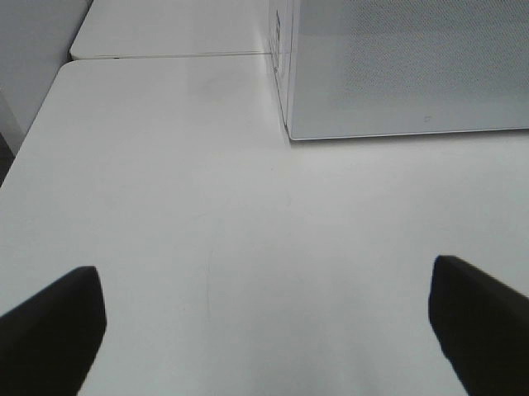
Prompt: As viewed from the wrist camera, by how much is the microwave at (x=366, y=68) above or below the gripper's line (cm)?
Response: up 2.6 centimeters

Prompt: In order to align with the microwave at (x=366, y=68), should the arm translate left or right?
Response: right

